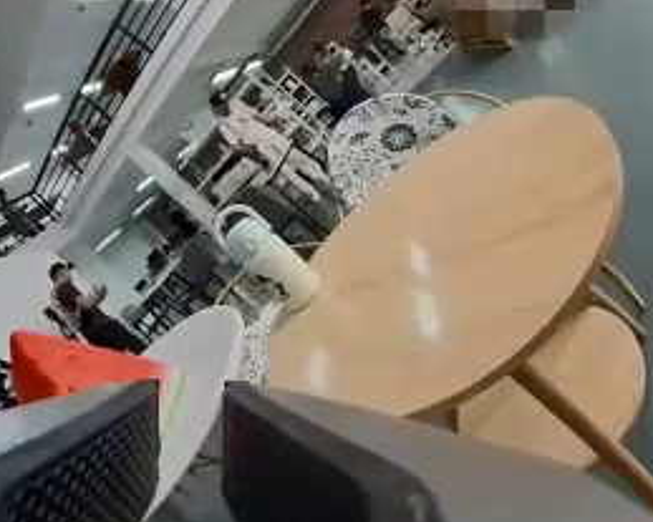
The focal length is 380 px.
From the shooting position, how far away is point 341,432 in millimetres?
85

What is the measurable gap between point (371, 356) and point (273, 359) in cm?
21.0

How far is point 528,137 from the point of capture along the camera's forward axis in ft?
1.705

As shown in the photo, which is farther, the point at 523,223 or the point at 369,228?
the point at 369,228

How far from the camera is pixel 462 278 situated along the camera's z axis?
1.429ft

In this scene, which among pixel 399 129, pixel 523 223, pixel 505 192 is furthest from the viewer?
pixel 399 129

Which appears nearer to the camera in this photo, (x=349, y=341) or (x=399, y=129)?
(x=349, y=341)

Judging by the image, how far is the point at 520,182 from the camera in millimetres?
471

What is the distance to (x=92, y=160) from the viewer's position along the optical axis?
188.36 inches

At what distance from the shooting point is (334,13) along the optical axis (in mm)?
5466

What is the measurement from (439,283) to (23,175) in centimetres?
777.5

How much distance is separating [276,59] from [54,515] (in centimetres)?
677.6

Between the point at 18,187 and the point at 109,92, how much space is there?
10.236ft

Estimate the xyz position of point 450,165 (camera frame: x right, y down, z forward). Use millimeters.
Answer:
(212, -154, 655)

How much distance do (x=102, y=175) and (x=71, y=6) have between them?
2.632m

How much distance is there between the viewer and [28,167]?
5.494m

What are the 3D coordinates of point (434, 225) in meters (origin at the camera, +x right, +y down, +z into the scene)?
(0.153, -0.047, 0.559)

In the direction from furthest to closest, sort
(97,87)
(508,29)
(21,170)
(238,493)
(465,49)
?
(21,170), (97,87), (465,49), (508,29), (238,493)

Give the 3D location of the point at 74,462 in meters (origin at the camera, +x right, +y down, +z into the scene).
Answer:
(-0.048, 0.044, 0.064)

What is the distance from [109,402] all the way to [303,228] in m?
2.745

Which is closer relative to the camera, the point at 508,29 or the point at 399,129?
the point at 399,129

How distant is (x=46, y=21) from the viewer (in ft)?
12.324

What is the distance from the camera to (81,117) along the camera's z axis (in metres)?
4.824
